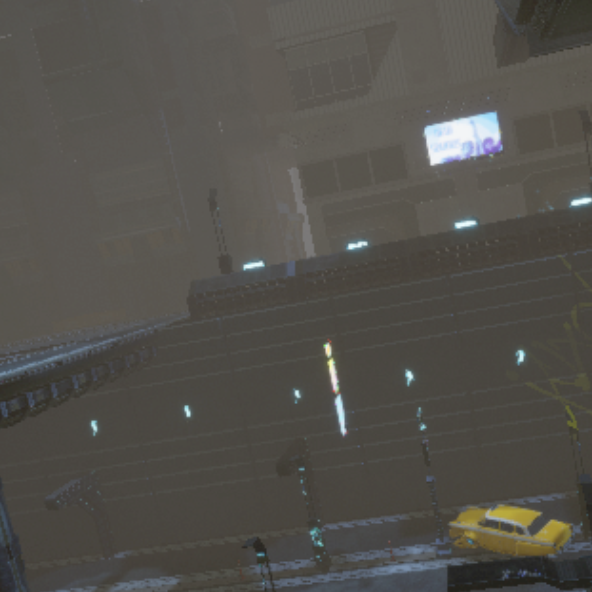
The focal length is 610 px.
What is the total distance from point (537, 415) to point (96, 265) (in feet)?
119

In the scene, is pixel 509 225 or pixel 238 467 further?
pixel 238 467

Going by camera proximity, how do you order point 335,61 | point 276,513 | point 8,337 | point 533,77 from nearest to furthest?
point 276,513 → point 533,77 → point 335,61 → point 8,337

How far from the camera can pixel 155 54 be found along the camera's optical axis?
4835cm

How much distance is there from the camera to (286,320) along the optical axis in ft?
104

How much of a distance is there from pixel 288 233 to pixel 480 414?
3740cm

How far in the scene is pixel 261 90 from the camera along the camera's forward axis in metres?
49.5

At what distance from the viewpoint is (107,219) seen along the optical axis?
50102 mm

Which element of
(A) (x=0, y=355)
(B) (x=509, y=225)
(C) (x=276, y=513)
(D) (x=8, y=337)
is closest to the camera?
(B) (x=509, y=225)

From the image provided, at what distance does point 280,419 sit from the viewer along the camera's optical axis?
32904 millimetres

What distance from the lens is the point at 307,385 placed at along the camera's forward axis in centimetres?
3211

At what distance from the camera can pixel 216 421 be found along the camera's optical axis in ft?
110

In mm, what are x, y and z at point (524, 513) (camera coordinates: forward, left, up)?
(23630, -9452, -8955)

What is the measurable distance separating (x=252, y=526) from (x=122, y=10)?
3566 cm

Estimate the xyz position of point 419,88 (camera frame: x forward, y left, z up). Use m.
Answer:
(43.38, -9.12, 14.86)

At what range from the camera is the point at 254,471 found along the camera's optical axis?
33261 mm

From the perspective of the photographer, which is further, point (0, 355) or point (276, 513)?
point (0, 355)

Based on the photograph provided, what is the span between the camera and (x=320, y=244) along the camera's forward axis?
46.4 m

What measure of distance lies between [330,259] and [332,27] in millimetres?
21561

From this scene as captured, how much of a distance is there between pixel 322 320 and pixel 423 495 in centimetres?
1064

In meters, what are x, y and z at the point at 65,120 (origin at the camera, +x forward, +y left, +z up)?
(48.24, 16.29, 12.70)

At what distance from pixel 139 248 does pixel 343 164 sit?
16.8 metres

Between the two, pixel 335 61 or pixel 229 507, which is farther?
pixel 335 61
